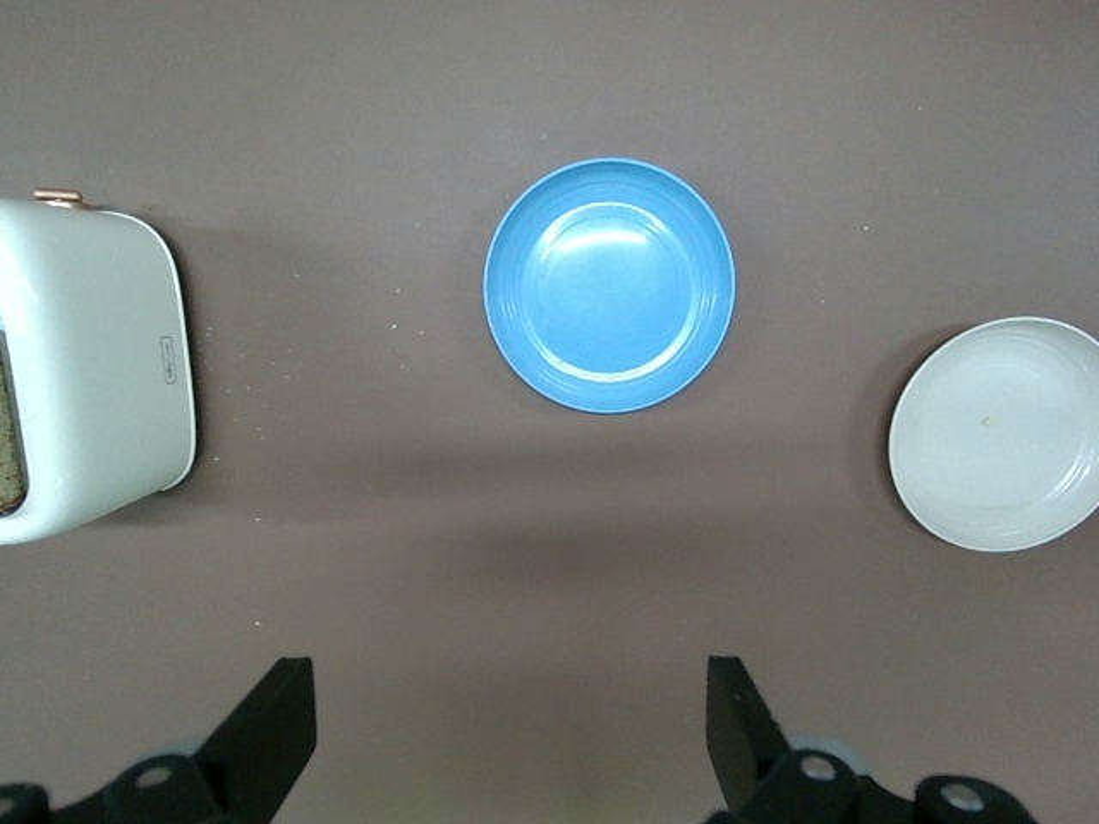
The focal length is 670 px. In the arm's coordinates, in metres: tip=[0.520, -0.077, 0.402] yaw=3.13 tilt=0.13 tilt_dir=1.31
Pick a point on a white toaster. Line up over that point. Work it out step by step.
White toaster: pixel (86, 395)
Where the gripper would land: (557, 393)
Gap right in the picture ~ -0.306 m
Gap up in the picture ~ 0.025 m
Picture right, in the arm's axes = (cos(yaw), sin(yaw)) = (cos(3.13), sin(3.13)) = (-1.000, 0.012)
Picture up, in the arm's axes = (-sin(yaw), cos(yaw)) = (-0.012, -1.000)
Move = gap right * picture right + gap up * picture up = -0.306 * (-1.000, 0.012) + 0.025 * (-0.012, -1.000) = (0.306, -0.029) m
Goal = tip + move = (0.520, -0.077) + (0.306, -0.029) = (0.826, -0.106) m
Distance to move = sqrt(0.306**2 + (-0.029)**2) = 0.307 m
Lined up to begin with (within 0.02 m)? 0.307 >= 0.02, so no
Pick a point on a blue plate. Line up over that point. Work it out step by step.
Blue plate: pixel (610, 285)
Where the gripper would land: (557, 393)
Gap right in the picture ~ 0.044 m
Gap up in the picture ~ 0.086 m
Picture right, in the arm's axes = (cos(yaw), sin(yaw)) = (cos(3.13), sin(3.13)) = (-1.000, 0.012)
Picture up, in the arm's axes = (-sin(yaw), cos(yaw)) = (-0.012, -1.000)
Move = gap right * picture right + gap up * picture up = 0.044 * (-1.000, 0.012) + 0.086 * (-0.012, -1.000) = (-0.045, -0.085) m
Goal = tip + move = (0.520, -0.077) + (-0.045, -0.085) = (0.475, -0.162) m
Distance to move = sqrt((-0.045)**2 + (-0.085)**2) = 0.096 m
Lined up to begin with (within 0.02 m)? 0.096 >= 0.02, so no
